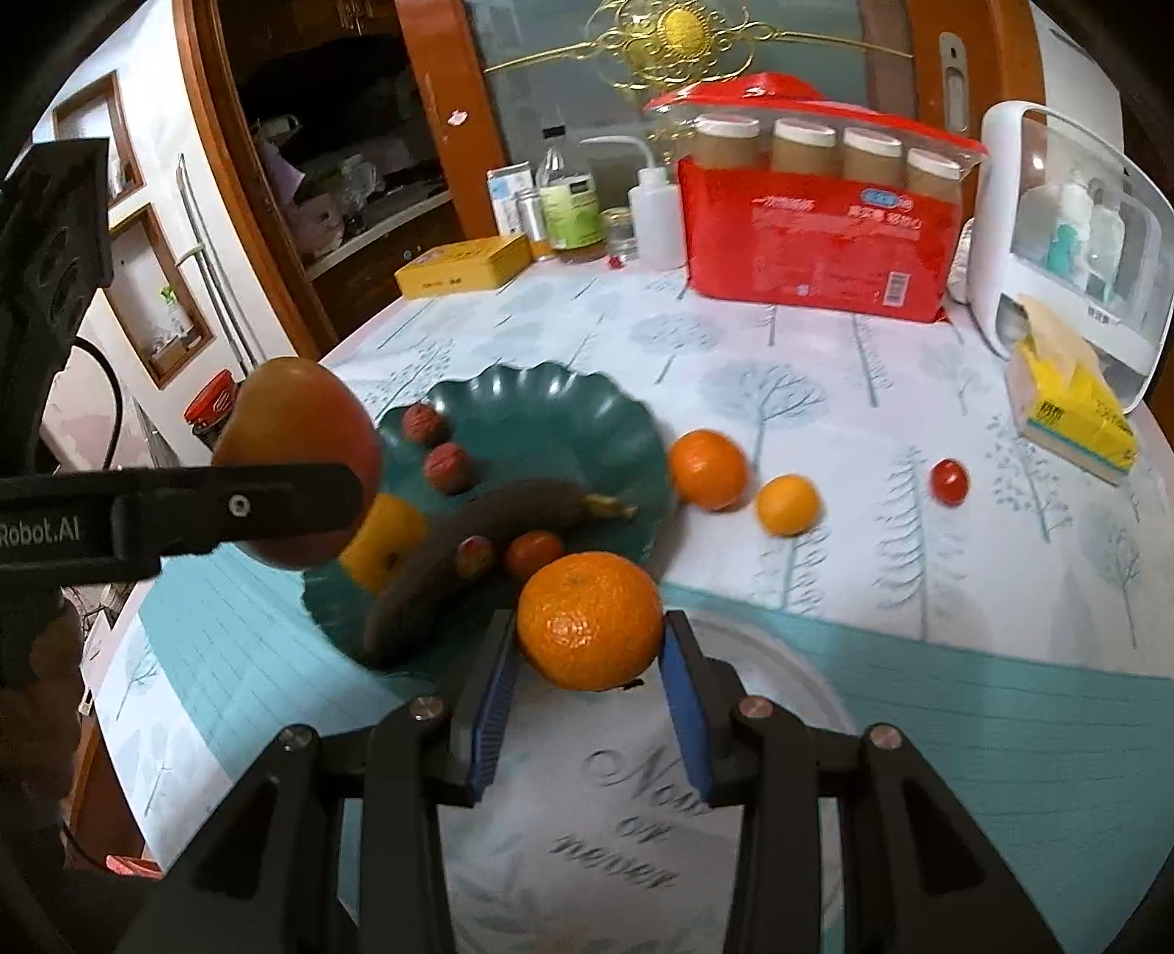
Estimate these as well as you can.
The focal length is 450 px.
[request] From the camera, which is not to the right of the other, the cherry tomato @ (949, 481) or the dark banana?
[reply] the dark banana
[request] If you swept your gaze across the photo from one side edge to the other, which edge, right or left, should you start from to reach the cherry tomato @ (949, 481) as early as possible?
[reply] right
